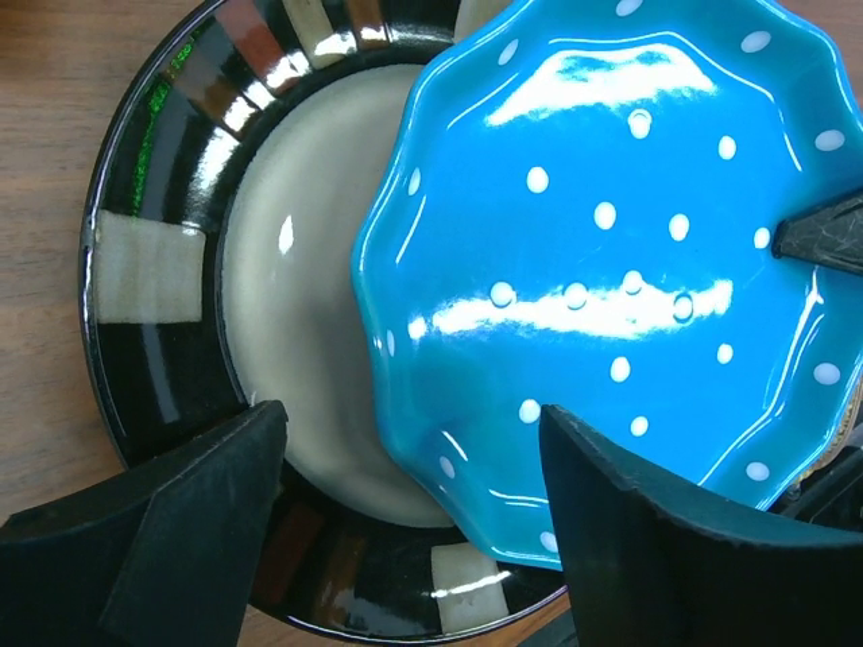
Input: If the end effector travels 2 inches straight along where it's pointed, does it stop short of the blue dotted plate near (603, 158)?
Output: Yes
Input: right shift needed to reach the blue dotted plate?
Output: Yes
